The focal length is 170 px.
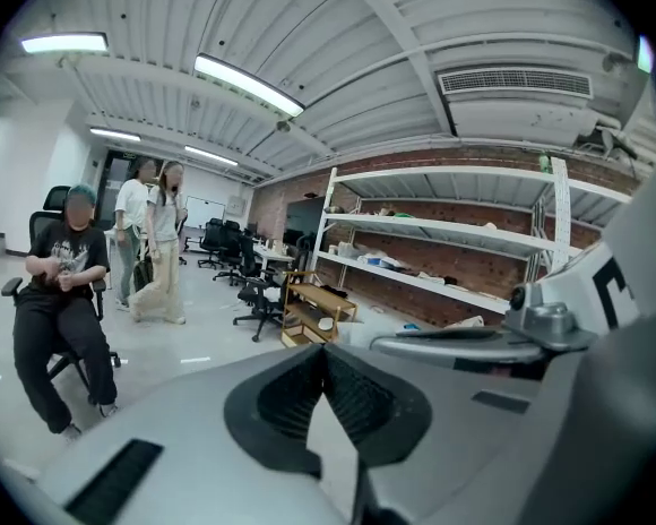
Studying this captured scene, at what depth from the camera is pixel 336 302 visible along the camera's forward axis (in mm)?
1345

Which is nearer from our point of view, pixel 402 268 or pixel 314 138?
pixel 402 268

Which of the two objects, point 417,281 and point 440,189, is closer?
point 417,281

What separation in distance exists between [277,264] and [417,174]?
104.68 inches

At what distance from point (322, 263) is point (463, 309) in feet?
6.317

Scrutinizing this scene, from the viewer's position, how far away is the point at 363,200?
7.195ft

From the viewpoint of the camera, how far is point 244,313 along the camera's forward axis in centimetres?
205.0

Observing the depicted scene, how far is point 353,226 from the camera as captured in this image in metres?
2.170

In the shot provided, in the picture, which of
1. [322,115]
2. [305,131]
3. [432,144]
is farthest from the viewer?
[305,131]

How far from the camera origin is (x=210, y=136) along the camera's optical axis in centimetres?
264.8

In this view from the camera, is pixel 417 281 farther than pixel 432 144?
No

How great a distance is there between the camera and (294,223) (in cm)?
255.8

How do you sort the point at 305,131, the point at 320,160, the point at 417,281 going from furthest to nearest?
the point at 320,160, the point at 305,131, the point at 417,281

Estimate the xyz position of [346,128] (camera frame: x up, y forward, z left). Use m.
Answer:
(1.956, 2.127, -0.279)

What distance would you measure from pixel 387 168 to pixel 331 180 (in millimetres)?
837

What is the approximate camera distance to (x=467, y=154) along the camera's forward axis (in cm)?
133.8

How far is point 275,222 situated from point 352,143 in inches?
95.77

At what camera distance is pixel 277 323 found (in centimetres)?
185.5

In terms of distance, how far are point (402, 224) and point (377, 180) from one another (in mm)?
581

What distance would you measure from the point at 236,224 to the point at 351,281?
263.9cm

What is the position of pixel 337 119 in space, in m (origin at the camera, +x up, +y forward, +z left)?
(1.977, 1.968, -0.141)

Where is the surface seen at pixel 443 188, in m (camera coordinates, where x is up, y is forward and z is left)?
(0.656, 1.286, -1.023)

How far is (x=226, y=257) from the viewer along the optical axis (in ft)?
9.538
